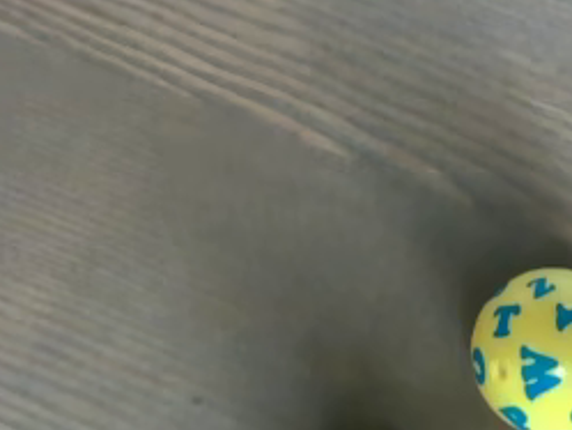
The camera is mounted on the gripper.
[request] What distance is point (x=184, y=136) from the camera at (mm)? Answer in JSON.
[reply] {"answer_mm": 362}
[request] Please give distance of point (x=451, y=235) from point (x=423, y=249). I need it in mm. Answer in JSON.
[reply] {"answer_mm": 15}
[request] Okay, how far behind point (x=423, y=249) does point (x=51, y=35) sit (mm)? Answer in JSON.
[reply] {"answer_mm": 59}
